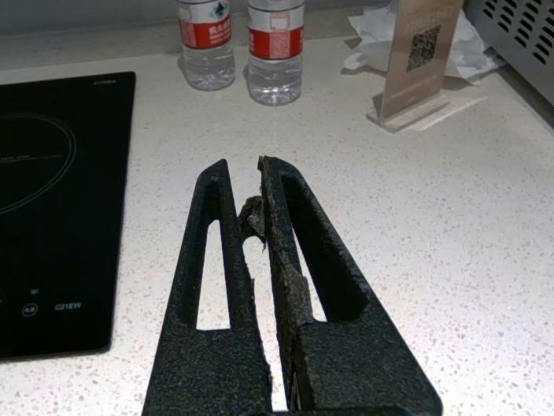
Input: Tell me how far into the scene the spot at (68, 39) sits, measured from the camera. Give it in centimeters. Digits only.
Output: 69.7
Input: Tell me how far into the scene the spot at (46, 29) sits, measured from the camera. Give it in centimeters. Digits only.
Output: 69.0
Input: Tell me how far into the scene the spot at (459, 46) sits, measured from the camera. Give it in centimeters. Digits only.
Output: 65.5
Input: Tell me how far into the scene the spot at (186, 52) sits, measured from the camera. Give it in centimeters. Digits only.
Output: 63.1
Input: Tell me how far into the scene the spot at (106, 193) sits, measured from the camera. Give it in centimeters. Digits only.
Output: 50.2
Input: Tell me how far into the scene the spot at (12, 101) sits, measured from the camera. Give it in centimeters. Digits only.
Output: 62.7
